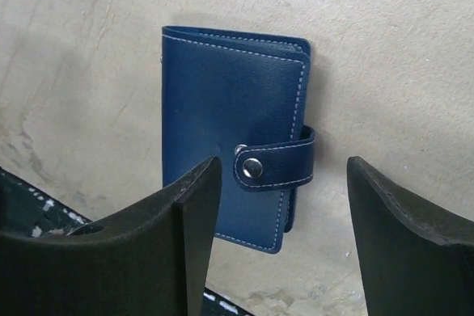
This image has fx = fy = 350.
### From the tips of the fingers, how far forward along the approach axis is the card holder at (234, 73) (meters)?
0.037 m

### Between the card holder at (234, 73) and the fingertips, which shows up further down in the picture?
the fingertips

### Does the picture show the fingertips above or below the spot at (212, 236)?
above

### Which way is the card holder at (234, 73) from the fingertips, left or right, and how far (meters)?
0.022 m to the left

